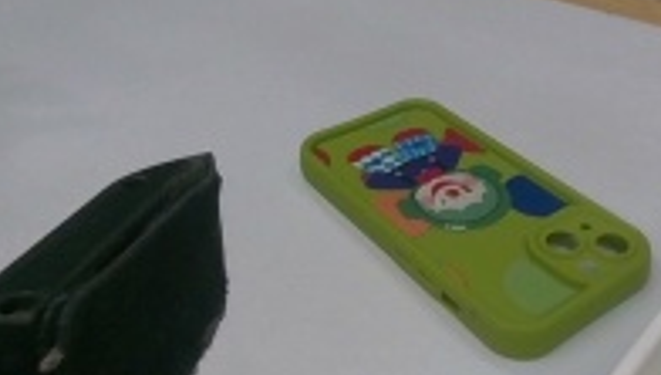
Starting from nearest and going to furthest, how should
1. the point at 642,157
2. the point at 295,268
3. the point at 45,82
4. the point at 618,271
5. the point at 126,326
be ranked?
1. the point at 126,326
2. the point at 618,271
3. the point at 295,268
4. the point at 642,157
5. the point at 45,82

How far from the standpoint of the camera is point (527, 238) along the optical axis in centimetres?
27.0

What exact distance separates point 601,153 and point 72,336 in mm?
299

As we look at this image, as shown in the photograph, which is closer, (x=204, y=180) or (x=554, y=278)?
(x=204, y=180)

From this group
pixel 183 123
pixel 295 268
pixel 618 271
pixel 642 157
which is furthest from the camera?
pixel 183 123

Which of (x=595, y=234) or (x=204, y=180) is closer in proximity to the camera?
(x=204, y=180)

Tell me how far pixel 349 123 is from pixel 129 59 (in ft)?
0.546

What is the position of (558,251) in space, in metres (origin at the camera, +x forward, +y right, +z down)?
(0.259, 0.084, 0.024)

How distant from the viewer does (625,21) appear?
437mm

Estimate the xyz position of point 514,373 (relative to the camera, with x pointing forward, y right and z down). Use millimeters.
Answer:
(234, 60, 60)

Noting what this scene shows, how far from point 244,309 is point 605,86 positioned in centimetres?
22.7

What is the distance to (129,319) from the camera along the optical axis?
0.078 m

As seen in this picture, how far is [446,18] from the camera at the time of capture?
1.524 ft

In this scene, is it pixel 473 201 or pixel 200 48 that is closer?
pixel 473 201

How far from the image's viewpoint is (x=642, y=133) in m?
0.337

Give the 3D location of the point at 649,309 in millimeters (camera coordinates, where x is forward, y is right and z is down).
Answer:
(248, 114, 44)

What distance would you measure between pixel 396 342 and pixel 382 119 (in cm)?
12.9

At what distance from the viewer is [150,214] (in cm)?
8.5

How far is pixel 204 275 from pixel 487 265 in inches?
7.18

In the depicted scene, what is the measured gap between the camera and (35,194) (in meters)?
0.345

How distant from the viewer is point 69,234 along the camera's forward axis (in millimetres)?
80

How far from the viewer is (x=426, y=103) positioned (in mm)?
358

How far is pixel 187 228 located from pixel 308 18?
40.8 centimetres
